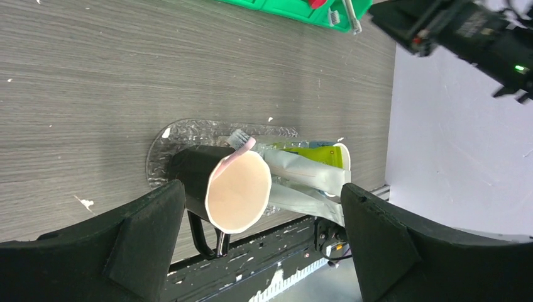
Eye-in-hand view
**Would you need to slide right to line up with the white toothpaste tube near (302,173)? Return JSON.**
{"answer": true}

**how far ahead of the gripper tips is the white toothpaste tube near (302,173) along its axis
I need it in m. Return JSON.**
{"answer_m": 0.105}

